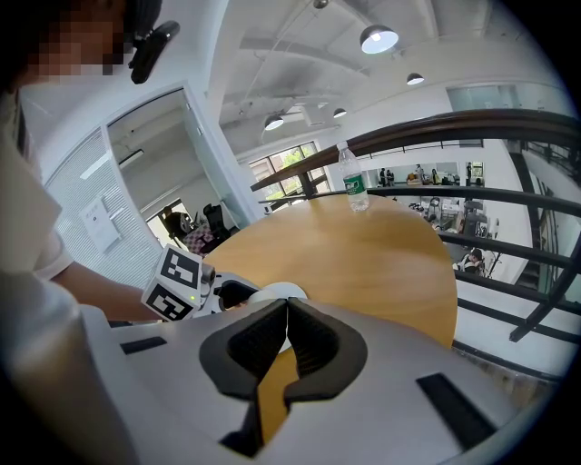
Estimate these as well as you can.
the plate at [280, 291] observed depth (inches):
11.1
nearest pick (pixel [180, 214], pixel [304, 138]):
pixel [180, 214]
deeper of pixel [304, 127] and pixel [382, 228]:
pixel [304, 127]
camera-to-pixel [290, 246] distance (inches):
17.3
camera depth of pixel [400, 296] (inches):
6.5
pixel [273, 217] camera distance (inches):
32.0
